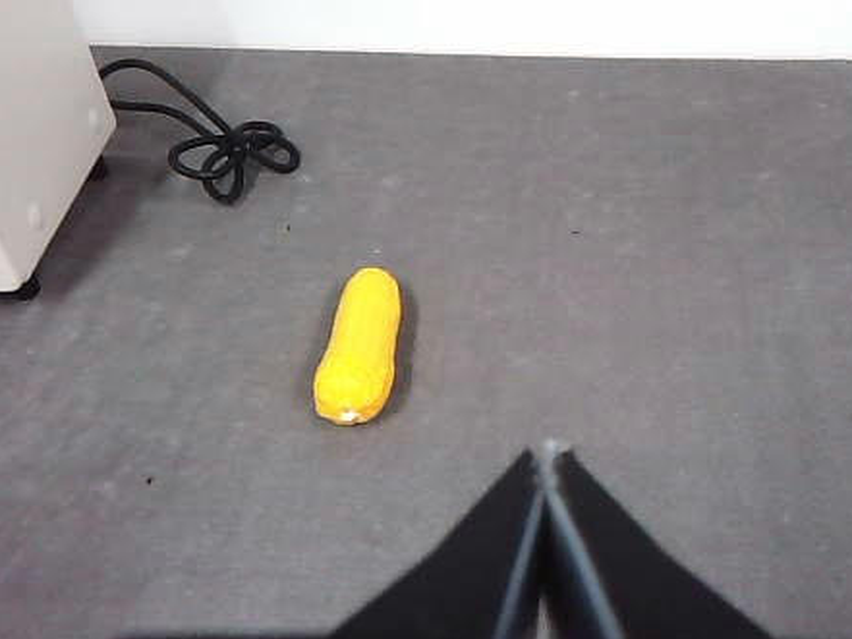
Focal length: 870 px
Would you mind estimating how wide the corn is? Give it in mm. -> 45 mm
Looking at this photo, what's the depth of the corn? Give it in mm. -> 534 mm
